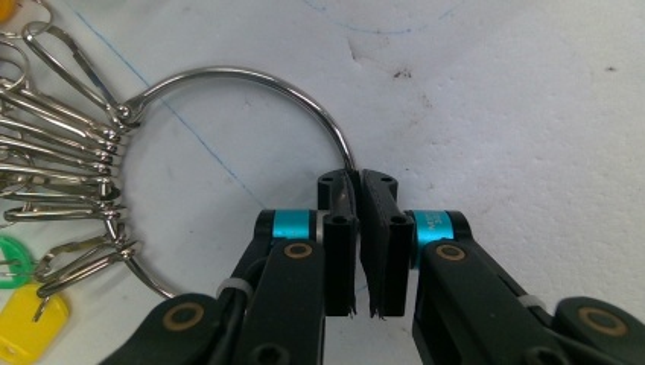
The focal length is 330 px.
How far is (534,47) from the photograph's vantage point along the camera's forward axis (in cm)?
9.1

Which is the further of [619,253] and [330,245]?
[619,253]

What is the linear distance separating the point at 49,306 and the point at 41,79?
0.085m

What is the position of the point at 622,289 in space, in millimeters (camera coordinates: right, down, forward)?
(99, 35, 108)

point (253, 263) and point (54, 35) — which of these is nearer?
point (253, 263)

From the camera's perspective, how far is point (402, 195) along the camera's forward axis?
4.15 inches

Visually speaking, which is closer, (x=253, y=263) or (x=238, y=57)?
(x=253, y=263)

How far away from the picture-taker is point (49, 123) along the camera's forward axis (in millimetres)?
107

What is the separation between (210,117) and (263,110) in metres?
0.017

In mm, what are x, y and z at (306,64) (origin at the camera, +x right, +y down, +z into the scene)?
(-5, -35, 97)

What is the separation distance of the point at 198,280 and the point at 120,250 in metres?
0.029

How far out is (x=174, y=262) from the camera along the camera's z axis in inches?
4.69

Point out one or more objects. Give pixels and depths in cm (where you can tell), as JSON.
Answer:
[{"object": "hanging keys", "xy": [61, 137], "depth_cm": 10.5}, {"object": "thin steel key ring", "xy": [228, 75]}]

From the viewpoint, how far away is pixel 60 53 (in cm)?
10.1

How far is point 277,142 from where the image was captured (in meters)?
0.104

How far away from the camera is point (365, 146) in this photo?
102 mm

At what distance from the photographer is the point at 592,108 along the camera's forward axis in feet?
0.307

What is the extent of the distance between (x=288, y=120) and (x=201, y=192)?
3.8 cm
